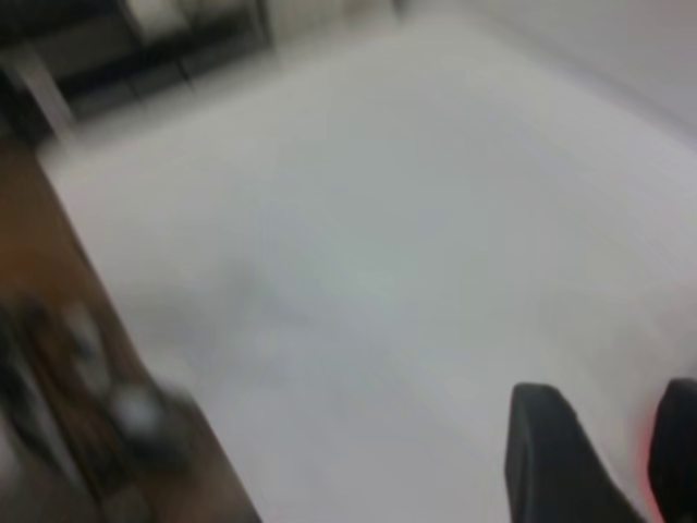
dist the surface at (151, 328) to the surface at (636, 340)? Reply in plain English.
Close to 426 mm.
how far is the surface at (169, 221) from the surface at (501, 233) in real life
Reply in plain English.
Roughly 348 mm.
distance camera the surface at (169, 221)
Reply in plain English.
Roughly 714 mm.
The surface at (487, 28) is how far from the surface at (472, 428)? Reply in plain English.
They're about 550 mm apart.
